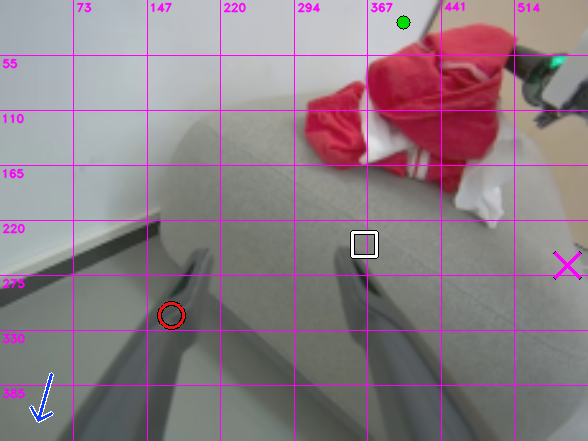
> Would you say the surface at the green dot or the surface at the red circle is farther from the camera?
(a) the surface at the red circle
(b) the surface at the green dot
(b)
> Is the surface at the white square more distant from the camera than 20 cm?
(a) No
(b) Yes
(b)
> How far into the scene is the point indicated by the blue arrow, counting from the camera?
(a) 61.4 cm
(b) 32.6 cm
(b)
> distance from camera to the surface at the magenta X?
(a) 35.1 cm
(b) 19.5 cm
(a)
